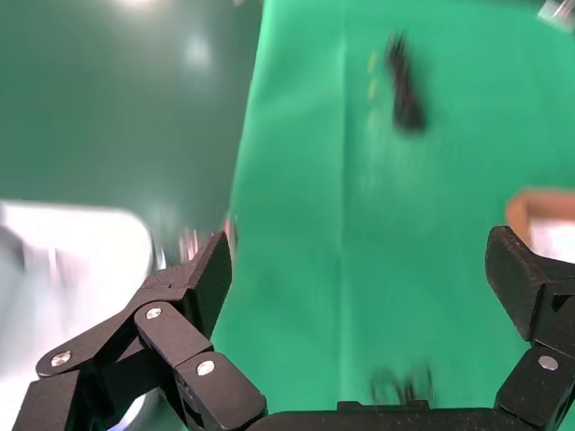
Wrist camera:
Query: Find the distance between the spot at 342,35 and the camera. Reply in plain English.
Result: The estimated depth of the spot at 342,35 from the camera is 64.5cm.
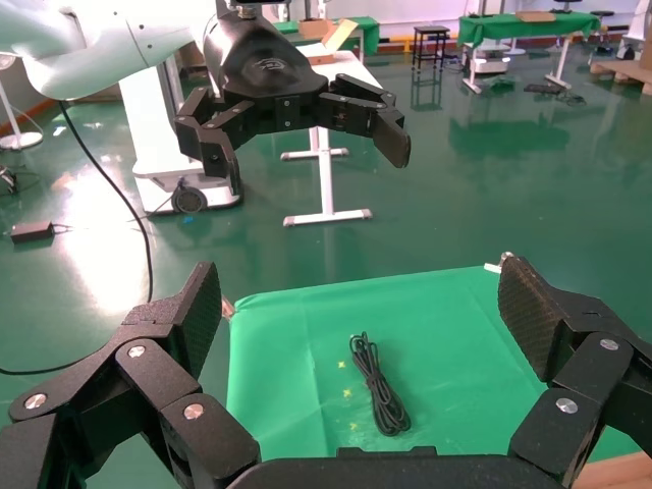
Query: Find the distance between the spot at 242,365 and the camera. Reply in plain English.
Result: The estimated depth of the spot at 242,365 from the camera is 77.4cm.
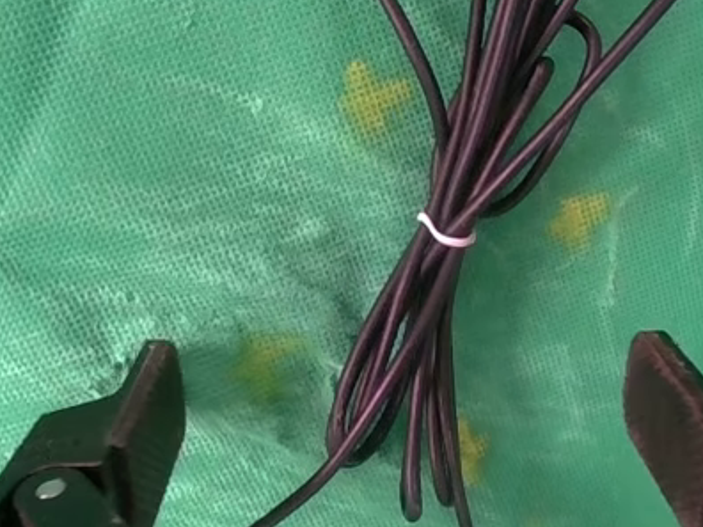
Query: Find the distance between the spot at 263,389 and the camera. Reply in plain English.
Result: The estimated depth of the spot at 263,389 from the camera is 17.1cm.
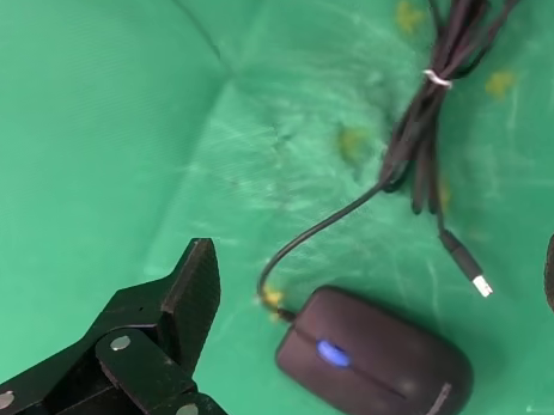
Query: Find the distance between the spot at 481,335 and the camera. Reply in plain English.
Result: The estimated depth of the spot at 481,335 from the camera is 29.1cm.
